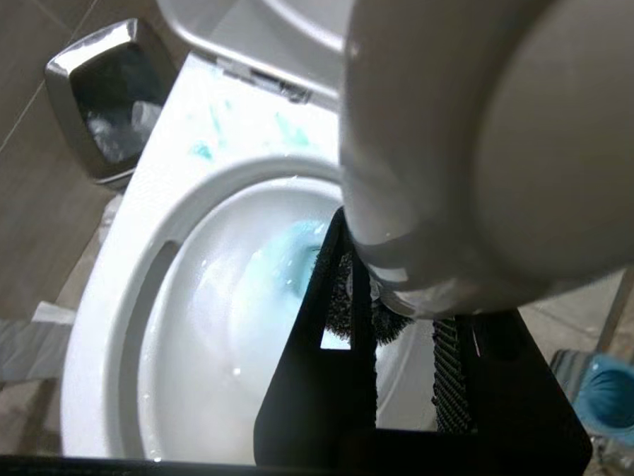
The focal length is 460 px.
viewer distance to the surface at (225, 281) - 58cm
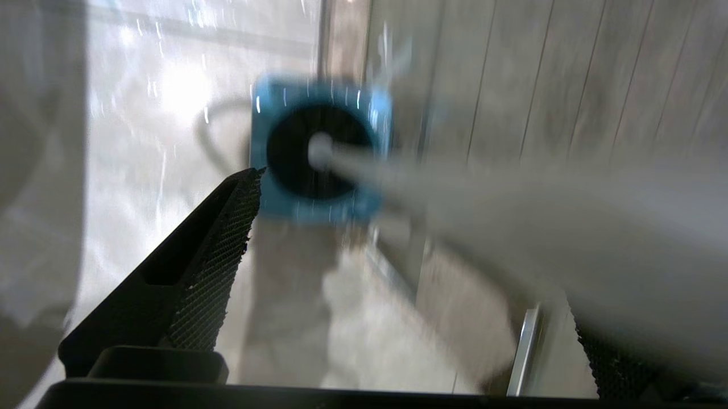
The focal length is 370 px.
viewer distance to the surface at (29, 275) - 38cm
